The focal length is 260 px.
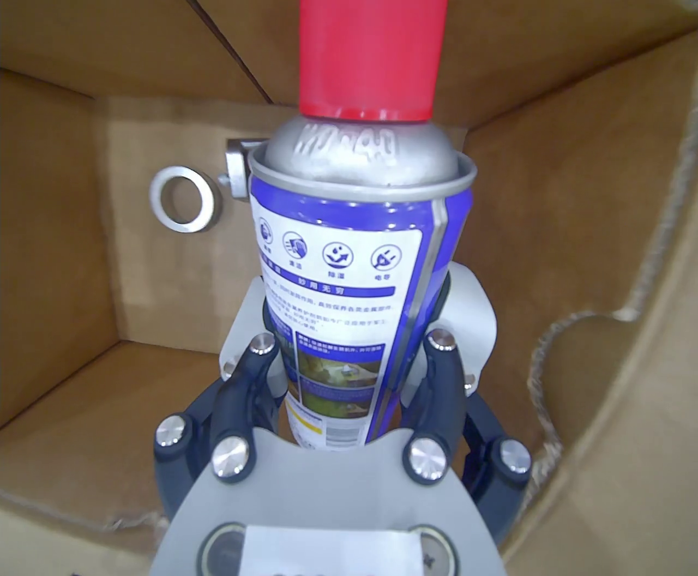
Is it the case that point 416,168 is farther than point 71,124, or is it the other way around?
point 71,124

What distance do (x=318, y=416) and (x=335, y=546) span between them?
61 mm

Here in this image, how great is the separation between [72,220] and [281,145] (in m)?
0.226

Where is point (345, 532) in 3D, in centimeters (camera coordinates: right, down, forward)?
(0.1, 4.9, 4.7)

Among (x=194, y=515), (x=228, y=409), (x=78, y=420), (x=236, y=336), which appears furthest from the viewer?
(x=78, y=420)

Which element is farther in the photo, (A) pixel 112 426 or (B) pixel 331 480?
(A) pixel 112 426

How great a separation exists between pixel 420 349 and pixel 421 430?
1.09 inches

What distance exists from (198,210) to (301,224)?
18.6 centimetres

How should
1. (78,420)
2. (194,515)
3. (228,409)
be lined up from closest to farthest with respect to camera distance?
(194,515) → (228,409) → (78,420)

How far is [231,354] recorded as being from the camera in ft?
0.295

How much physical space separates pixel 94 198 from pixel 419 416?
0.918ft

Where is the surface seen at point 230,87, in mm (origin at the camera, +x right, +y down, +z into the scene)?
(-70, -124, 163)

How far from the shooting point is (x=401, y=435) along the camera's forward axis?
61mm

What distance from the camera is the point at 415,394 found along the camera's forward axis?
8.2cm

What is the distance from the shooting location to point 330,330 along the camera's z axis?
74mm

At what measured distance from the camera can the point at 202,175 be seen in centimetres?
19.6

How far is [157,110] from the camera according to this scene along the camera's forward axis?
189 millimetres

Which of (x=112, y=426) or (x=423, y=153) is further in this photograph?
(x=112, y=426)

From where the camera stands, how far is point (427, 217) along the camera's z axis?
0.191 ft

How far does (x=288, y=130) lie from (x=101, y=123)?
231 millimetres

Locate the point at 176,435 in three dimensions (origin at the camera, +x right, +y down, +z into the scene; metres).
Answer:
(-0.043, 0.042, 0.067)

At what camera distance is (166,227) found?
213 millimetres

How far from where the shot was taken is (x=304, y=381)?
9.4 centimetres
